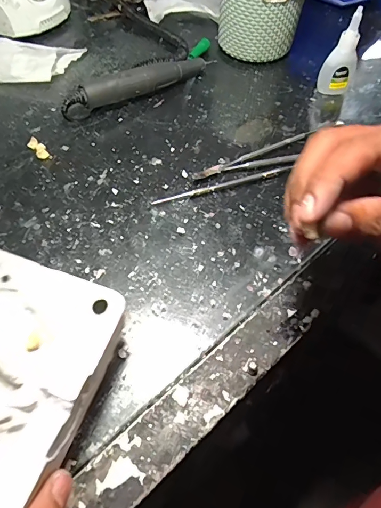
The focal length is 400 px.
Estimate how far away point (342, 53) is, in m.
0.399
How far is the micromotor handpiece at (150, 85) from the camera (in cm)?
42.9
